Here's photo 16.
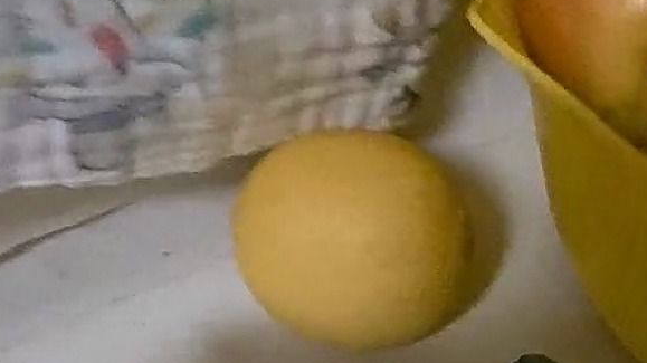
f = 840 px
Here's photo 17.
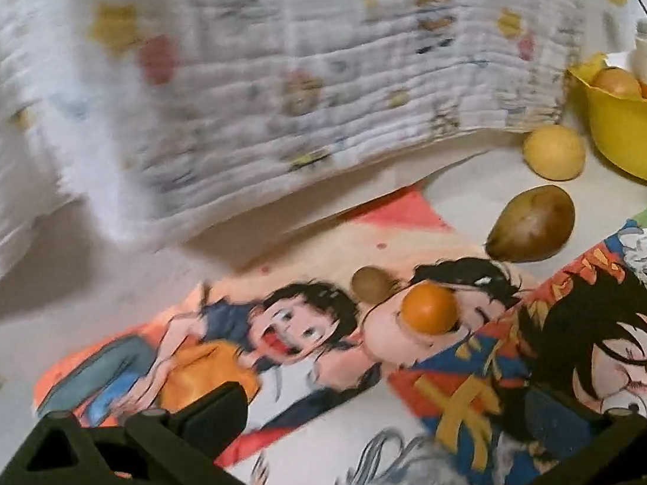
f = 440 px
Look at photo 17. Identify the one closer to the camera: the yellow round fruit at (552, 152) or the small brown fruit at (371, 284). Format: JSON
{"result": "small brown fruit"}
